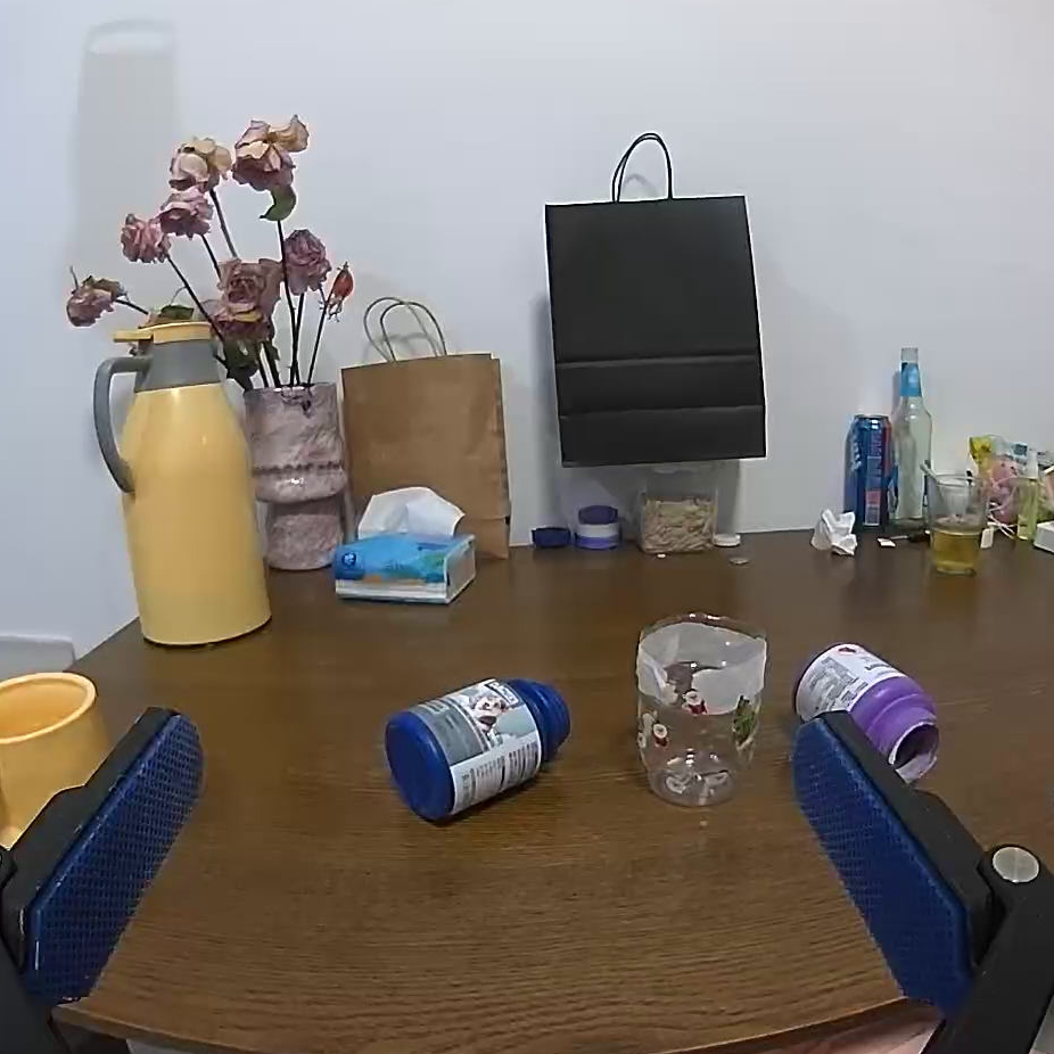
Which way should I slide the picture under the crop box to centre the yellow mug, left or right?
Right.

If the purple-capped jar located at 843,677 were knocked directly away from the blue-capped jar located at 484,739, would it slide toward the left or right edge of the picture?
Right.

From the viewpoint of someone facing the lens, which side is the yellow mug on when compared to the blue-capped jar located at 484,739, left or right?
Right.

